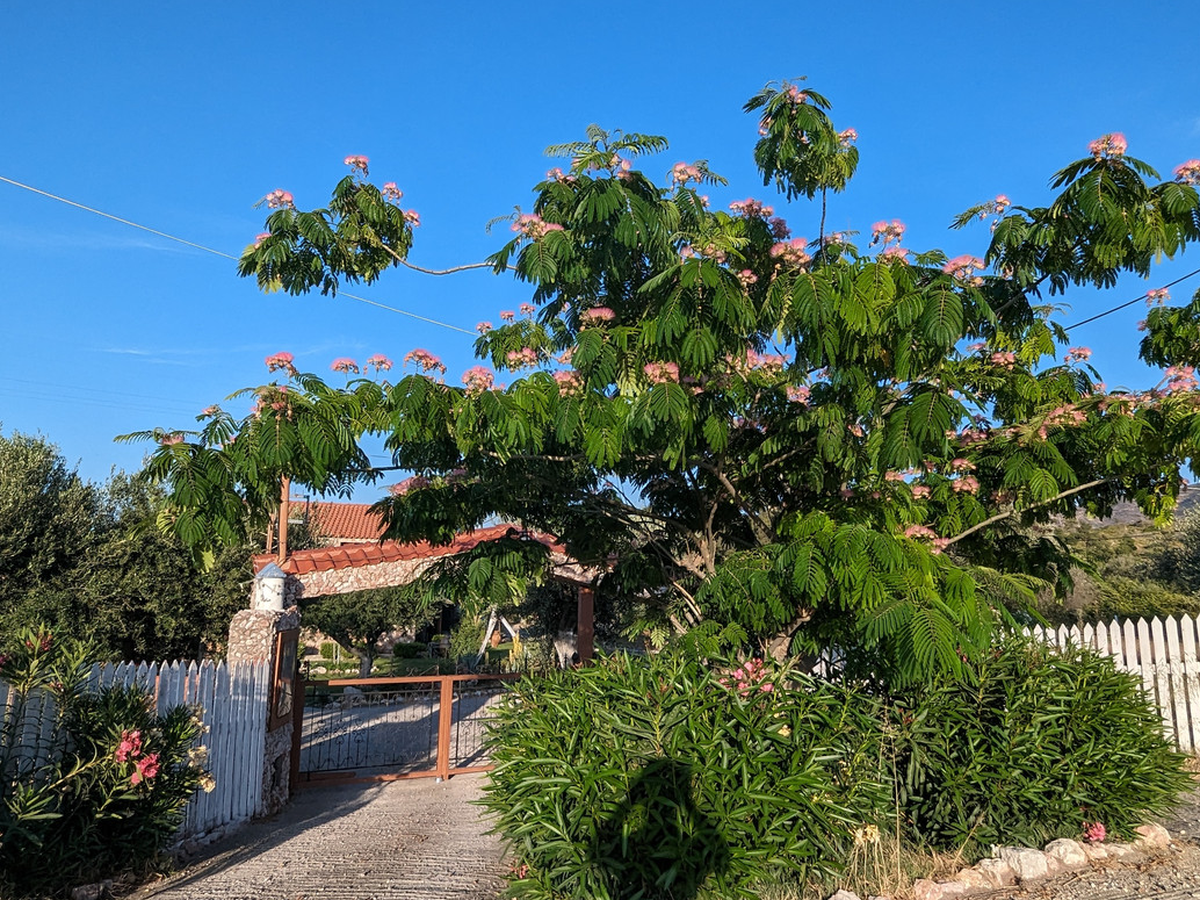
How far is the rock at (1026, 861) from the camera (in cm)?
498.4
